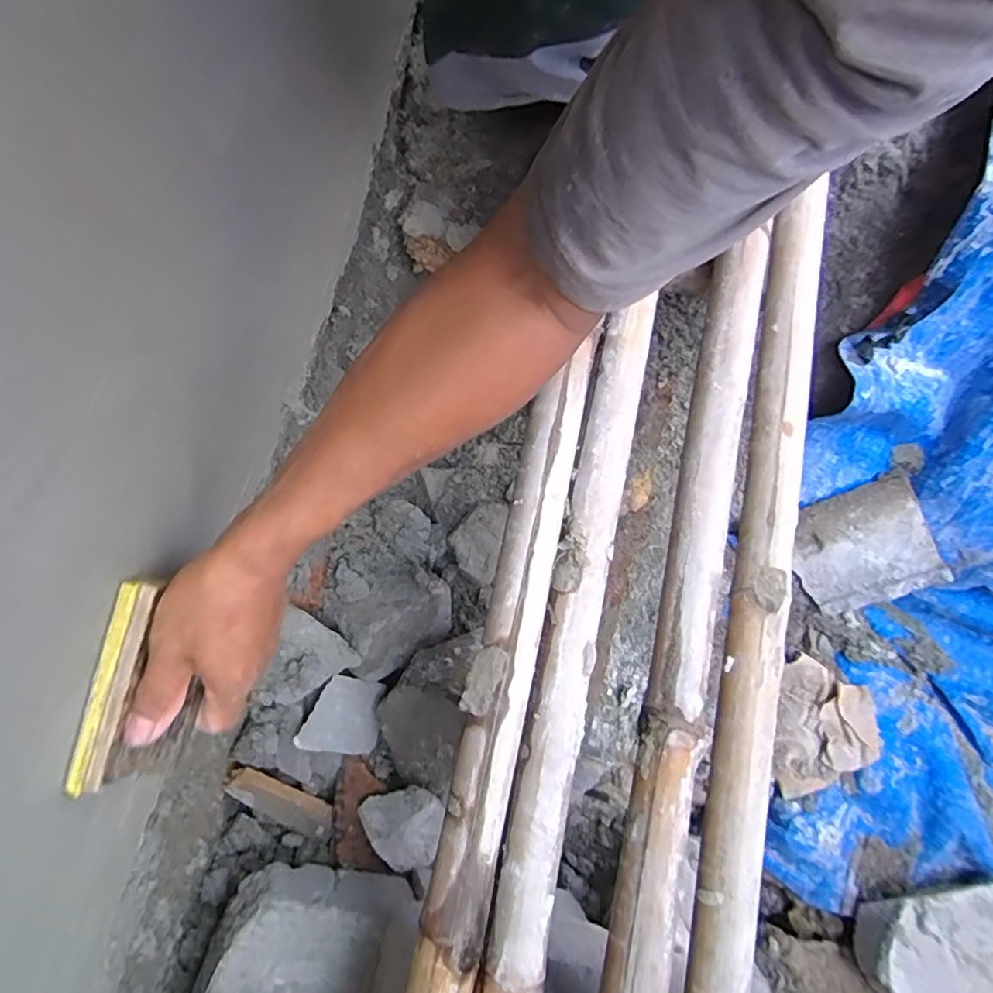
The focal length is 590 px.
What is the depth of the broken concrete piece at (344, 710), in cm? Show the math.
Edges: (293, 738), (378, 738)
True size: about 9.0 cm
Apparent size = 378 - 293 = 85 px
Depth = focal length * true size / apparent size = 590 * 9.0 / 85 = 62.5 cm
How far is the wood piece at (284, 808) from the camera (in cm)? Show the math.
Edges: (225, 779), (331, 827)
True size: about 12.6 cm
Apparent size = sqrt((331 - 225)^2 + (827 - 779)^2) = 116 px
Depth = focal length * true size / apparent size = 590 * 12.6 / 116 = 64.1 cm
